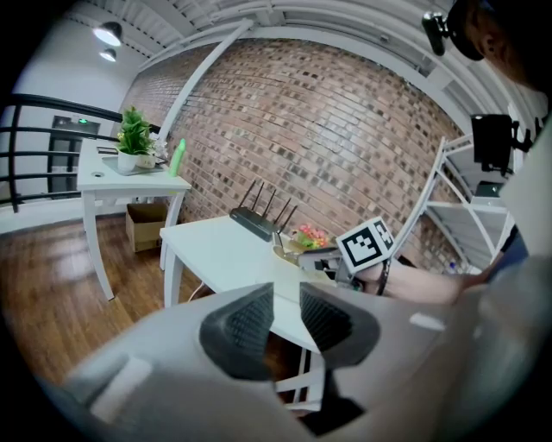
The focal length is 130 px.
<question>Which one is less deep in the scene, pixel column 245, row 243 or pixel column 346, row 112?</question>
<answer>pixel column 245, row 243</answer>
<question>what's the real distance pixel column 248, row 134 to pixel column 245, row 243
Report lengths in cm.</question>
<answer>75.7 cm</answer>
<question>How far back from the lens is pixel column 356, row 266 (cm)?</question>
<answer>18.3 cm</answer>
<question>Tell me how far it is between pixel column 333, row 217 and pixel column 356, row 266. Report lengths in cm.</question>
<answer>61.8 cm</answer>
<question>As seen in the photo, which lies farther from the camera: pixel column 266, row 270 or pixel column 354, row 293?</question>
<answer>pixel column 266, row 270</answer>
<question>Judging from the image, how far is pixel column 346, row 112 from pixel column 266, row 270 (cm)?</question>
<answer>98.9 cm</answer>
